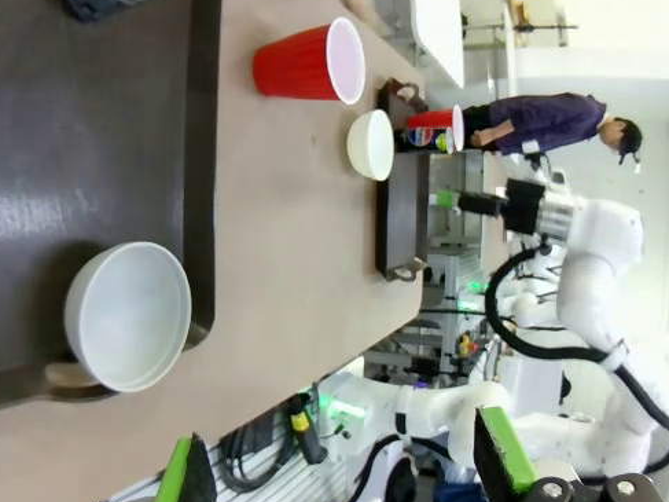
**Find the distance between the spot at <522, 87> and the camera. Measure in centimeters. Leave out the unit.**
391.5

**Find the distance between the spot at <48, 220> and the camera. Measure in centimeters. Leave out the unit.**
32.8

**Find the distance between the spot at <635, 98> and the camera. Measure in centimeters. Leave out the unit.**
365.3

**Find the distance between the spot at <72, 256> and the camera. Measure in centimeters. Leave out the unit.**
35.1

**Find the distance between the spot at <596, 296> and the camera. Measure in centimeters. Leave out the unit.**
63.9

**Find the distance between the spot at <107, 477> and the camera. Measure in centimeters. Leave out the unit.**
39.7

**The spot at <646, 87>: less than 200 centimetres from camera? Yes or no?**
no

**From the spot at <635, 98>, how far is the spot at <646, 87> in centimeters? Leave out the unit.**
17.6

